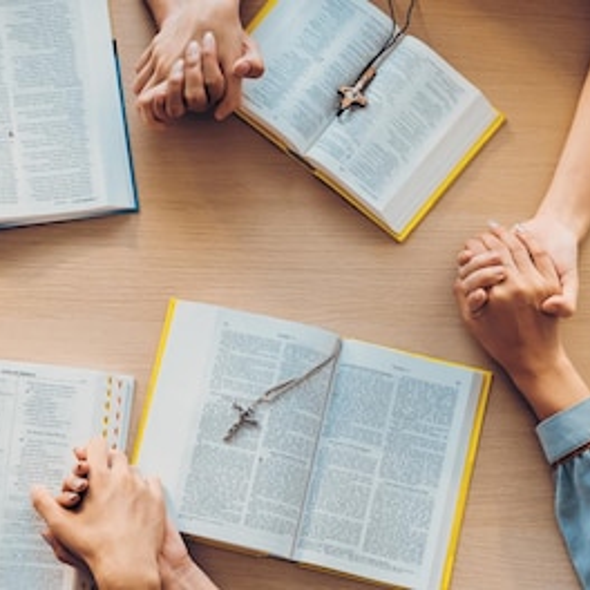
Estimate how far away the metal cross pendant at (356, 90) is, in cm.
138.1
